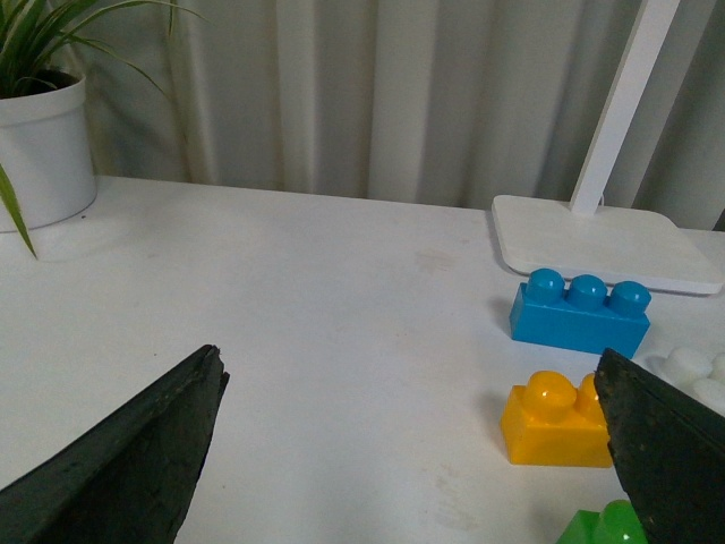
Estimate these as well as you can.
Operator: How far forward until the jaws are level with the yellow block at pixel column 552, row 419 in m? No need to be exact.
Robot: Still 0.11 m.
Operator: What planar nudge makes the fingers point straight at the yellow block at pixel column 552, row 419 in m? No need to be exact.
Robot: Just 0.10 m to the right and 0.14 m down.
